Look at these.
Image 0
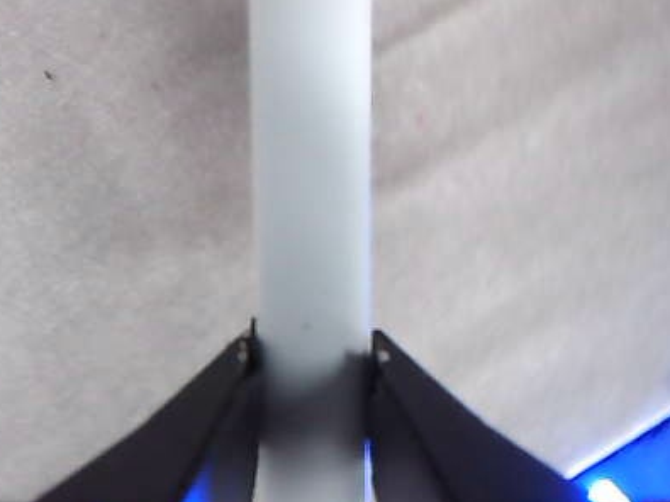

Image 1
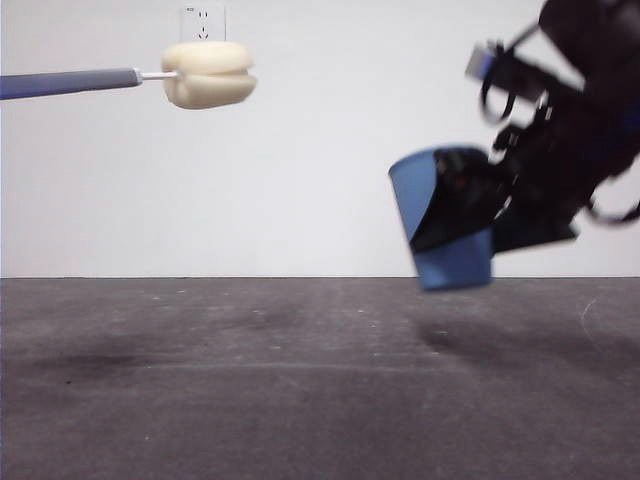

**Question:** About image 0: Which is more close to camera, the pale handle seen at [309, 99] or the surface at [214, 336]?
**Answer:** The pale handle seen at [309, 99].

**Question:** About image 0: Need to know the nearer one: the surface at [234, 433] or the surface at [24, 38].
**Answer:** The surface at [234, 433].

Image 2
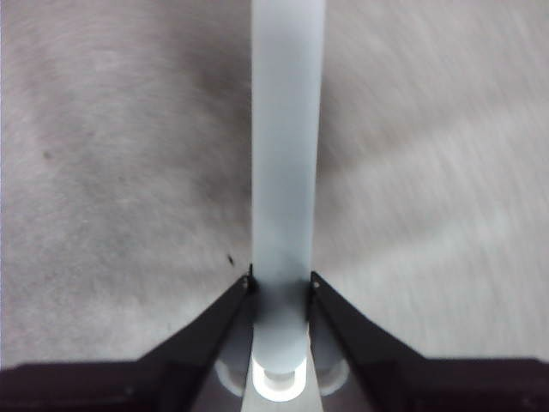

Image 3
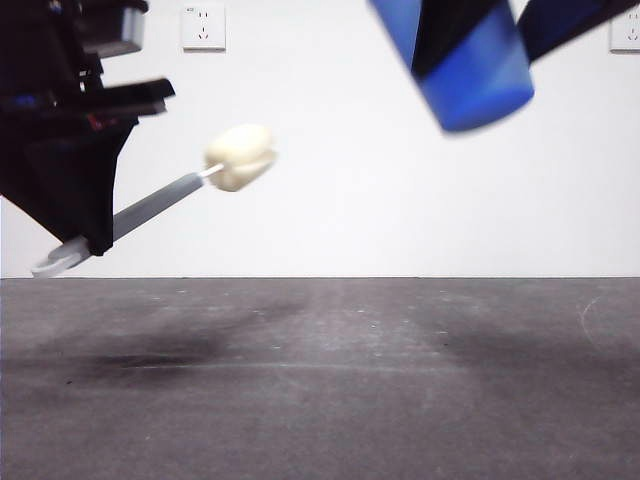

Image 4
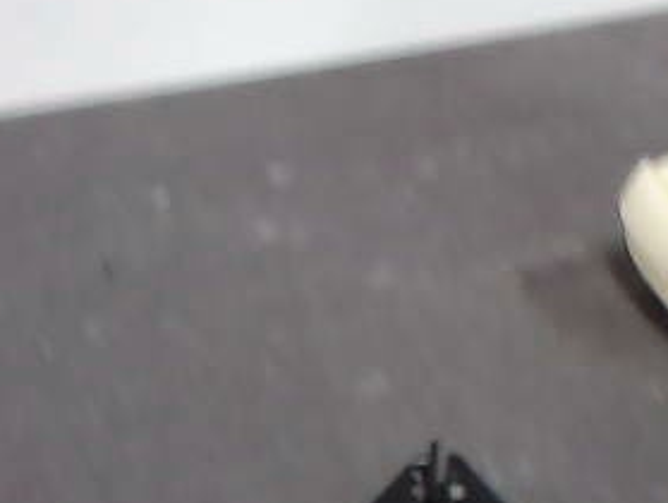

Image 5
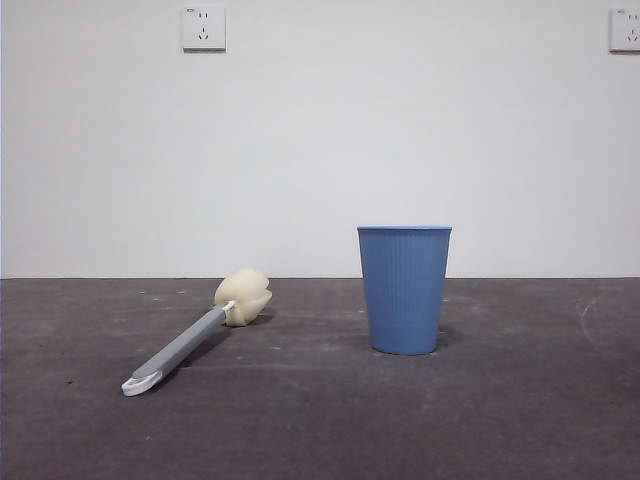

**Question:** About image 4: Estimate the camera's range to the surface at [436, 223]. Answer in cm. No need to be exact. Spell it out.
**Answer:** Fifty-two centimetres.

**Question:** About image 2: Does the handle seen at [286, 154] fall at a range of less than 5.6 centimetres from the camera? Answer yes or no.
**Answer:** No.

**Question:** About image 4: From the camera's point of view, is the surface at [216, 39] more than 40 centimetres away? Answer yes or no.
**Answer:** Yes.

